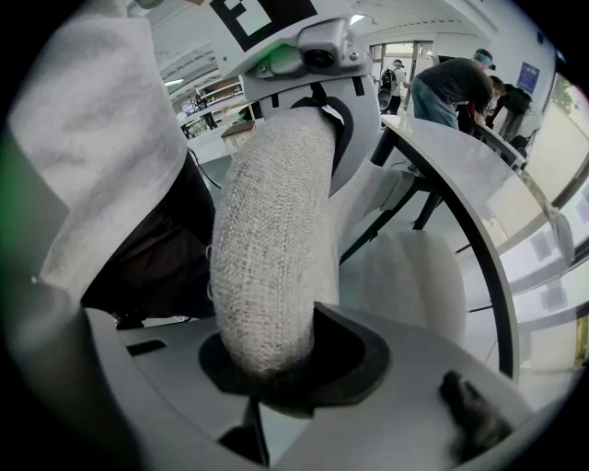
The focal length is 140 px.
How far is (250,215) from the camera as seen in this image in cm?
13.0

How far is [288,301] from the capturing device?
13.6cm

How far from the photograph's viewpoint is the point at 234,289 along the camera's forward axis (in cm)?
12.5

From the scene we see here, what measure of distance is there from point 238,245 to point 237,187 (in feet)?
0.187

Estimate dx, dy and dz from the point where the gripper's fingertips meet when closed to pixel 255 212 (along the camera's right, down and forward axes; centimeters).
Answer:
(-3.3, -7.4, 2.4)

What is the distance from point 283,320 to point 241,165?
168 millimetres

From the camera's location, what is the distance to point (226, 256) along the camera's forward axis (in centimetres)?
12.6

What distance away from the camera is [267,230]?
134 mm

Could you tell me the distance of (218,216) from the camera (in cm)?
13.3

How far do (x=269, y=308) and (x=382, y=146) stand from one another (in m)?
0.478

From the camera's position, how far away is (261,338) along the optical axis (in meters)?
0.112

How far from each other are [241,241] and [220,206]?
4.5 cm

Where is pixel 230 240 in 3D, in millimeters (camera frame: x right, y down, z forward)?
(-64, 6, 127)

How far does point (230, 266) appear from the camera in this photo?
0.416 feet

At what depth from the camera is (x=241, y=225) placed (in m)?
0.129

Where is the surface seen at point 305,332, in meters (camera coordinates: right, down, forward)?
(0.008, 0.088, 0.110)

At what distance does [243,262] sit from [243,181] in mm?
80

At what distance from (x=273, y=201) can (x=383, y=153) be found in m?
0.408

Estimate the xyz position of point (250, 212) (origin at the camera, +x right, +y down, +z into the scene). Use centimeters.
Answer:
(-4.4, -2.2, 12.9)
